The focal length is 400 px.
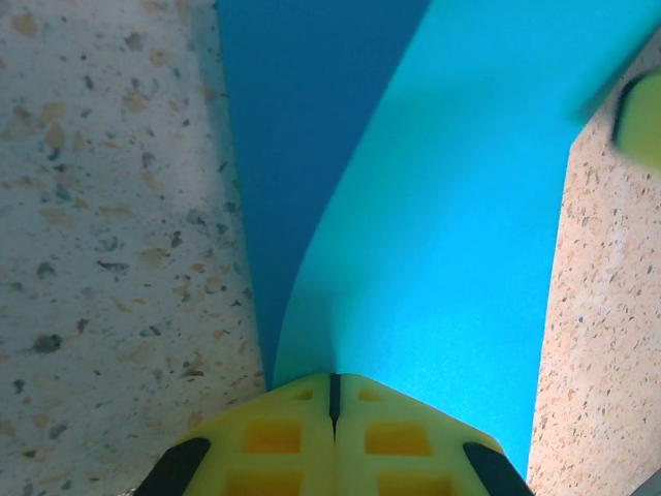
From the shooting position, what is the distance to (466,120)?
0.094m

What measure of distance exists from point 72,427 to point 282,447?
36mm

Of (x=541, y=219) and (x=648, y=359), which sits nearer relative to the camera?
(x=541, y=219)

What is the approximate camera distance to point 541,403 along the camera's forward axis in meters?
0.150

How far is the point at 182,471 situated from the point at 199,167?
4.6cm

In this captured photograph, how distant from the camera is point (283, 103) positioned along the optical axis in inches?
2.81

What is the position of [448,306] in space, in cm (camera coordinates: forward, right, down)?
(10.8, 3.2, 1.6)

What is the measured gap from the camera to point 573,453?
17.8 cm

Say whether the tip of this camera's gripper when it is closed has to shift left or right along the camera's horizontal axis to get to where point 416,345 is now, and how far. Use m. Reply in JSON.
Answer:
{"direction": "right", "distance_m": 0.021}

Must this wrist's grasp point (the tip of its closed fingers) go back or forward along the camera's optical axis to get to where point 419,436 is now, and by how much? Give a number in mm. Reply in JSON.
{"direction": "back", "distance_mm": 25}

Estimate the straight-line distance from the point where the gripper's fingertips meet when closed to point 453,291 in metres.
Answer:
0.041

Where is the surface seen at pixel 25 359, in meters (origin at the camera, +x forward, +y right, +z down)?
(0.062, -0.048, 0.017)

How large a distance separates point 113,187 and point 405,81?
5.9 centimetres

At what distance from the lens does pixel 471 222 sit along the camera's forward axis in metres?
0.103

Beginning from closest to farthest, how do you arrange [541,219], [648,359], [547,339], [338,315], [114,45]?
1. [114,45]
2. [338,315]
3. [541,219]
4. [547,339]
5. [648,359]

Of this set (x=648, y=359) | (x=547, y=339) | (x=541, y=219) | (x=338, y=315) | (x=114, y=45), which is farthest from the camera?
(x=648, y=359)

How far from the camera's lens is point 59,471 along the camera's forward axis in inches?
2.73

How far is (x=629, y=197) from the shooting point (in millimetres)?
141

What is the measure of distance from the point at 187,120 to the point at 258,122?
12mm

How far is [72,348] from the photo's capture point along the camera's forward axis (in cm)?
6.5

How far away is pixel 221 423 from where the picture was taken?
6.8cm

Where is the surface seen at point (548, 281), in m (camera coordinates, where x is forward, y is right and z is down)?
(0.128, 0.070, 0.011)

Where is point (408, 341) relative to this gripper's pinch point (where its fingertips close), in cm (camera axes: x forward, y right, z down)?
(1.0, 1.9, -1.0)

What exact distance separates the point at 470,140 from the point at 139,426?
0.093 metres

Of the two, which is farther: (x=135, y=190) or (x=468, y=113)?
(x=468, y=113)

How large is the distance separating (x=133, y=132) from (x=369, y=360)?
0.071 meters

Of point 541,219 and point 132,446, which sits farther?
point 541,219
